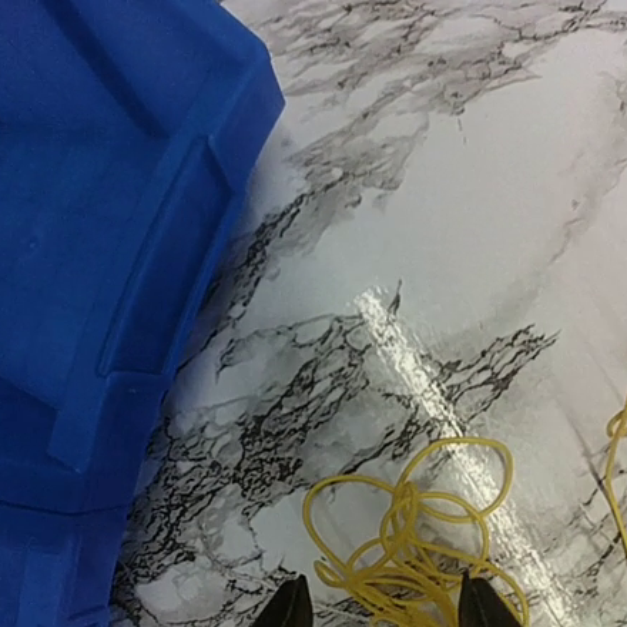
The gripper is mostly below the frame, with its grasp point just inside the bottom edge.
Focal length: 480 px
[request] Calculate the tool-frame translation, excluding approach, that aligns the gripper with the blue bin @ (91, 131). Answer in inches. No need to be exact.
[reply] 6 left, 4 up
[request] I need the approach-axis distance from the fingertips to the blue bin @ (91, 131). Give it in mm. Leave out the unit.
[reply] 152
